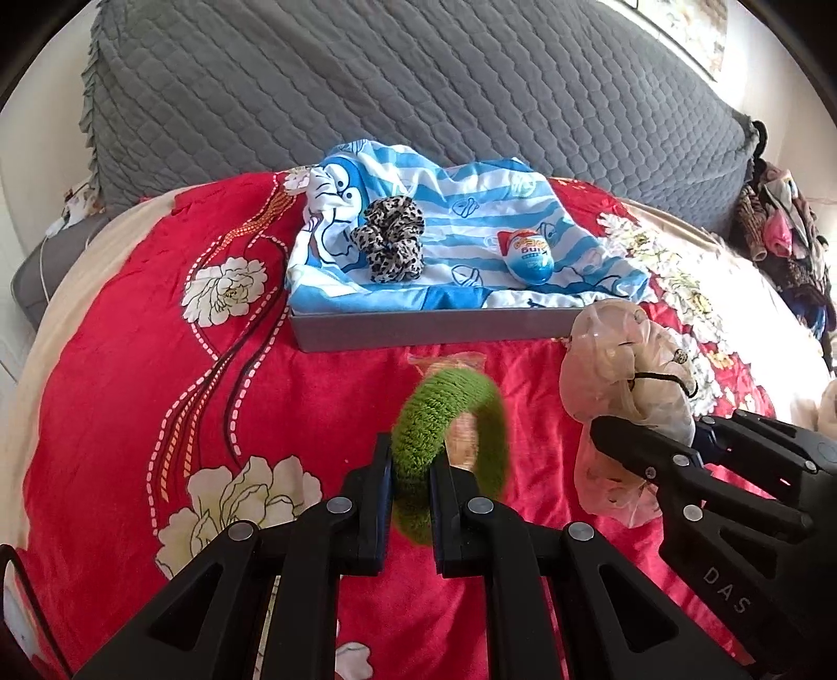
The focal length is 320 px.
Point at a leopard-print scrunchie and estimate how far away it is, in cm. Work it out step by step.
Pixel: (388, 237)
Endpoints: (353, 242), (421, 237)
Span in pixels = √((421 − 353)² + (242 − 237)²) = 68 px
Physical span ≈ 6.3 cm
Distance from the camera = focal length × physical span ÷ span in pixels = 320 × 6.3 ÷ 68 = 29.6 cm
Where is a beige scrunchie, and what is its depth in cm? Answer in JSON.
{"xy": [606, 356], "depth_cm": 11.6}
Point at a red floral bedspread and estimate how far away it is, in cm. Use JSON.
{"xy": [157, 366], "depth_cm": 20.2}
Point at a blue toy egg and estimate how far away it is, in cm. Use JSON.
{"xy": [529, 256], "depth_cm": 27.5}
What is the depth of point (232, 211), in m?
0.347
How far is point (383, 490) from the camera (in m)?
0.088
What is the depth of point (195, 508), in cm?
15.1
